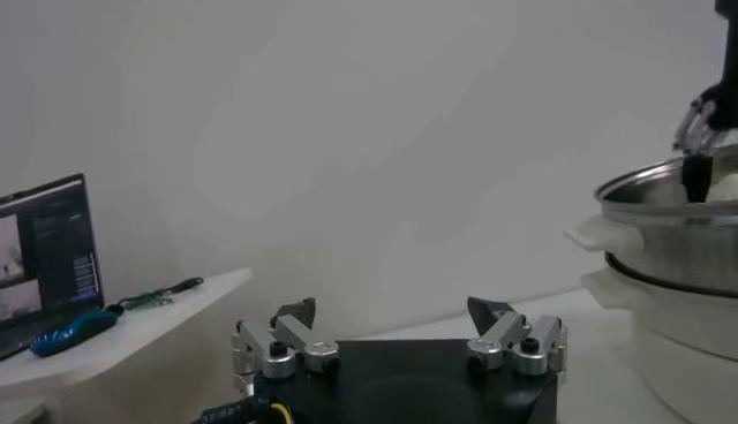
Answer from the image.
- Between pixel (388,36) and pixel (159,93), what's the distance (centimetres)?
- Roughly 48.9cm in a straight line.
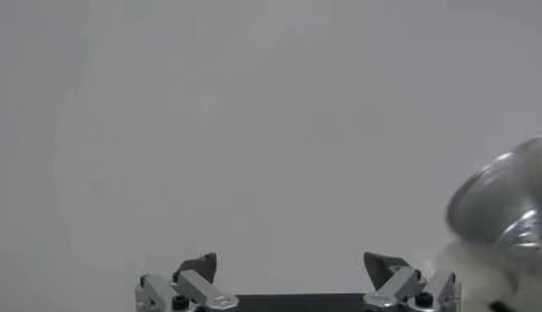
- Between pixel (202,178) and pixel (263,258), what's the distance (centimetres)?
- Roughly 18.3cm in a straight line.
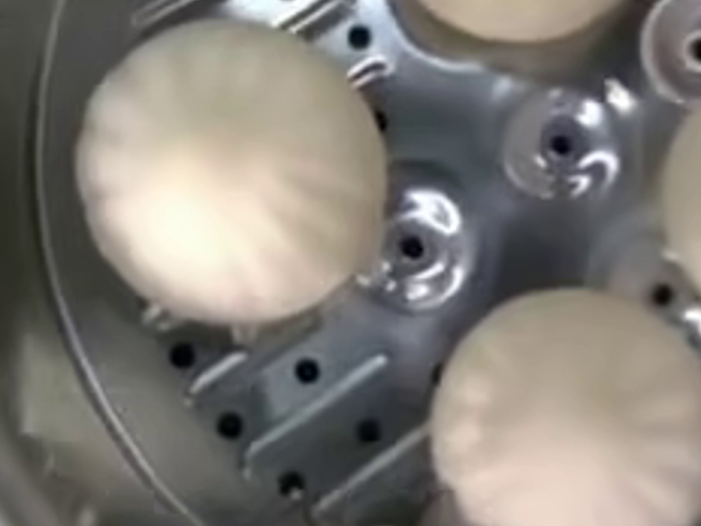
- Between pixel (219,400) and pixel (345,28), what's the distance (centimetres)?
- Roughly 10.8cm in a straight line.
